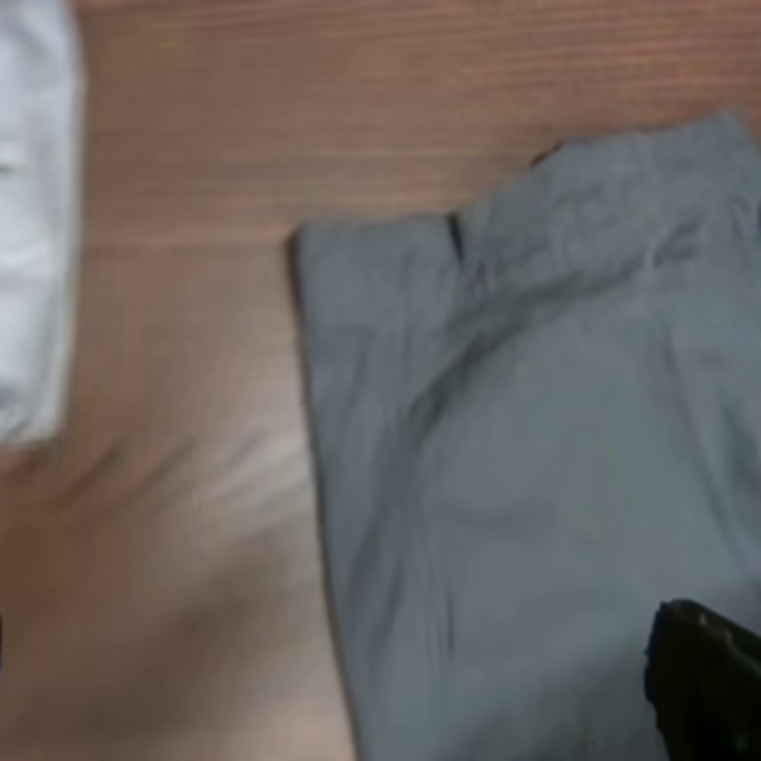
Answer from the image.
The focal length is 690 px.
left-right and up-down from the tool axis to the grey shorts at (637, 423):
right 15.3 centimeters; down 9.6 centimeters
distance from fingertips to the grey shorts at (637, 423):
28.9 centimeters
